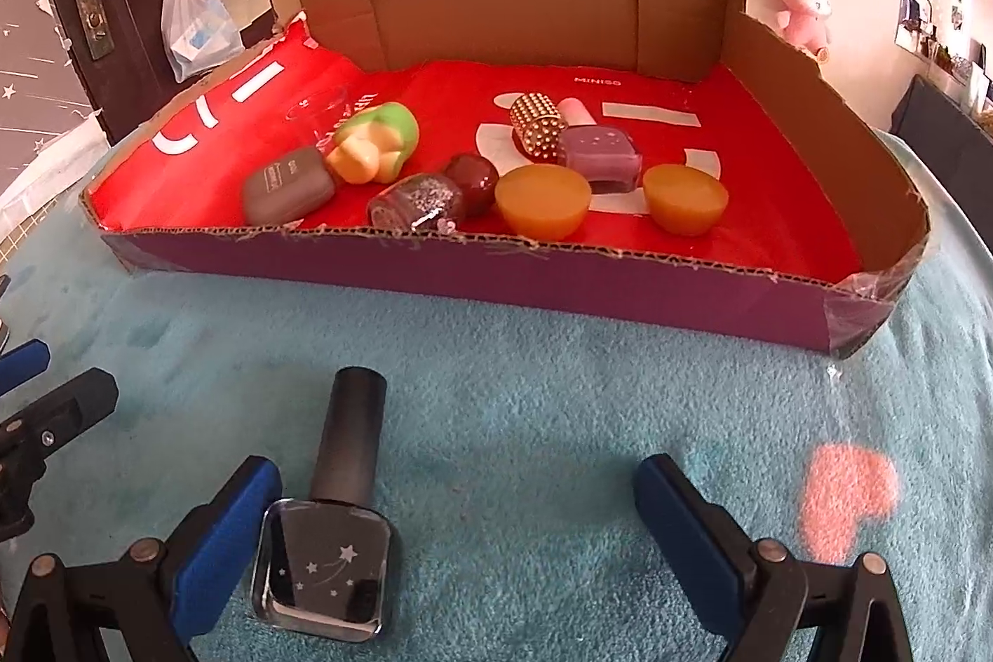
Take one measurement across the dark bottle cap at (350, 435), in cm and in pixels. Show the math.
True size: about 1.6 cm
Edge pixels: (323, 431), (379, 441)
Size in pixels = sqrt((379 - 323)^2 + (441 - 431)^2) = 57 px
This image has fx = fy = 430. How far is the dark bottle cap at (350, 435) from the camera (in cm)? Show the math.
Distance from the camera = focal length * true size / size in pixels = 430 * 1.6 / 57 = 12.1 cm
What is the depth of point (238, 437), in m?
0.132
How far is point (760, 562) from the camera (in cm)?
5.7
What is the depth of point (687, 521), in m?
0.076
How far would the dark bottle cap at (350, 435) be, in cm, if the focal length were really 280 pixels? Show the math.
Distance from the camera = focal length * true size / size in pixels = 280 * 1.6 / 57 = 7.9 cm
